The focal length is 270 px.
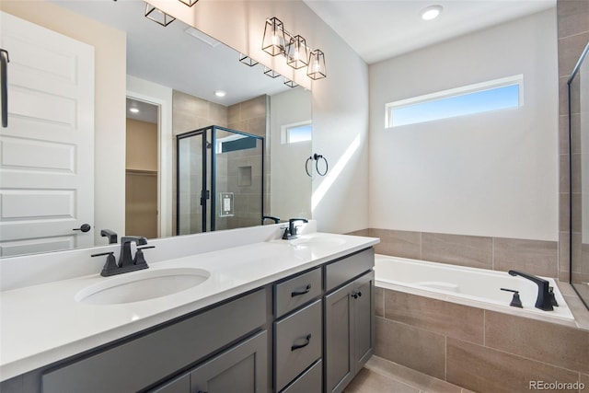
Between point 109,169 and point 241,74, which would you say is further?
point 241,74

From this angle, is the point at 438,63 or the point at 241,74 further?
the point at 438,63

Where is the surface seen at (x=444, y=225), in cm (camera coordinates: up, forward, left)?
(-30, 271, -151)

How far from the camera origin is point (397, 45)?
9.05 ft

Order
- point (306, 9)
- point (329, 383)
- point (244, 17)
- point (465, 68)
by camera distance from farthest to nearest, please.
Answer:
point (465, 68) > point (306, 9) > point (244, 17) > point (329, 383)

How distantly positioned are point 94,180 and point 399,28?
8.85ft

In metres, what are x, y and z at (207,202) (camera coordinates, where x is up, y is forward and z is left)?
(-0.04, 1.50, 0.49)

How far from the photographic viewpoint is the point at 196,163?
1.43m

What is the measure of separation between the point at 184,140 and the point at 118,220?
49 centimetres

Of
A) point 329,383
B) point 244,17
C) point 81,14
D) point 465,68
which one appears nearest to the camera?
point 81,14

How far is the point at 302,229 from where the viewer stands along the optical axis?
216 cm

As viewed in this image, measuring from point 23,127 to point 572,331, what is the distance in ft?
8.67

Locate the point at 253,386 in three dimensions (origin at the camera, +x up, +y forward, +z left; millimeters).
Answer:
(-684, 966, 148)

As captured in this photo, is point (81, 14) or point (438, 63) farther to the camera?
point (438, 63)

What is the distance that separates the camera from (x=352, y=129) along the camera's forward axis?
9.32 feet

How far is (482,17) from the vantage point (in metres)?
2.32

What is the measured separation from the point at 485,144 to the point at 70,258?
10.1 feet

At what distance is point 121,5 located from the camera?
1159mm

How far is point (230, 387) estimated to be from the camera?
34.7 inches

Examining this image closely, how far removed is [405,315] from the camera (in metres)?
1.93

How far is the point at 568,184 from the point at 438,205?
0.94 m

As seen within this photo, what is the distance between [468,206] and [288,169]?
1810mm

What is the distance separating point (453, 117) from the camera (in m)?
2.65
